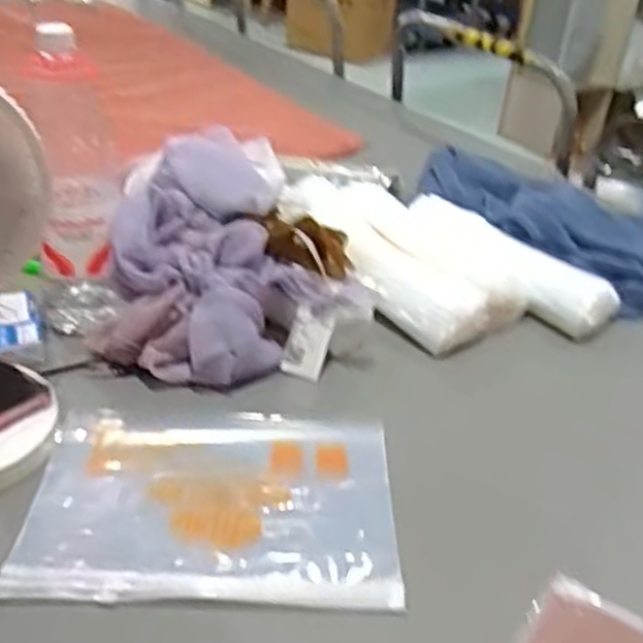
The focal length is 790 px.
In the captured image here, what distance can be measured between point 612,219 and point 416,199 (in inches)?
10.72

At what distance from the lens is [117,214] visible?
799 mm

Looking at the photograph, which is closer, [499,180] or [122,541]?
[122,541]

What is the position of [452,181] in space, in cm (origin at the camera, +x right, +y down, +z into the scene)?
(18.9, -20.2, 113.7)

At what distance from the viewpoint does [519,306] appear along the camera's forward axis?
91.5 cm

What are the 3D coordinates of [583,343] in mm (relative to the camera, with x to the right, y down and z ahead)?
(313, 26, 934)

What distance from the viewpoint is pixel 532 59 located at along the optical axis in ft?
4.556

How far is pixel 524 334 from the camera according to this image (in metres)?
0.934

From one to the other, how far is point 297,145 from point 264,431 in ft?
2.466

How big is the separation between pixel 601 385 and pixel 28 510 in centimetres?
62.1

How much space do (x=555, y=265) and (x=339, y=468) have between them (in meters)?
0.399

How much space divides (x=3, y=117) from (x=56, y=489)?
30.0 centimetres

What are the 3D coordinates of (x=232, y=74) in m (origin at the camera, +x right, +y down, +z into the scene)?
(-0.185, -0.515, 1.665)

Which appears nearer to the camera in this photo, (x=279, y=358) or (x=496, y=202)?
(x=279, y=358)

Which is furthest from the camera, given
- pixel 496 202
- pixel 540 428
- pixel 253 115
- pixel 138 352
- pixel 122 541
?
pixel 253 115

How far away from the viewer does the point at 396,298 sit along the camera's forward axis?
0.883 meters

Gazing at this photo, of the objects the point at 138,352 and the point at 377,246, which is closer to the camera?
the point at 138,352

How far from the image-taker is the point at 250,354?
2.602ft

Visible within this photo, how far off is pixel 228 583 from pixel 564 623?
0.819 feet

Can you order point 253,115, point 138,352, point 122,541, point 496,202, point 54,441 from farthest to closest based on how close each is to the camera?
point 253,115 > point 496,202 > point 138,352 > point 54,441 > point 122,541

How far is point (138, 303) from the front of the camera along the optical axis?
789 millimetres

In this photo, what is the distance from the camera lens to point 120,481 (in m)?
0.682

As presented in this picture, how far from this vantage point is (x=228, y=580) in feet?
1.992
